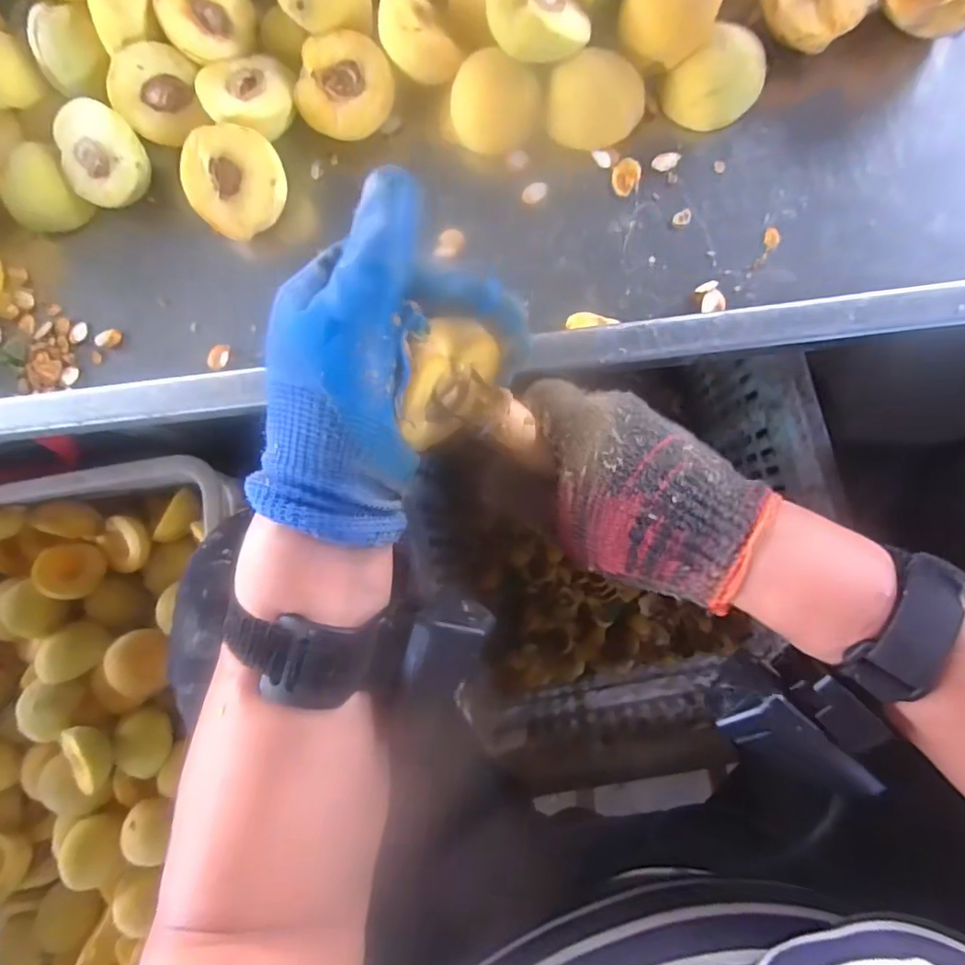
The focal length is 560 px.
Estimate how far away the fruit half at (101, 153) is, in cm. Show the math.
Endpoints: (101, 102), (101, 208)
Physical span ≈ 7.0 cm
Span in the image = 208 − 102 = 106 px
Distance from the camera = focal length × physical span / span in the image = 560 × 7.0 / 106 = 37.0 cm
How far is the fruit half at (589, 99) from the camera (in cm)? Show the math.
Endpoints: (593, 47), (593, 152)
Physical span ≈ 6.3 cm
Span in the image = 152 − 47 = 105 px
Distance from the camera = focal length × physical span / span in the image = 560 × 6.3 / 105 = 33.6 cm
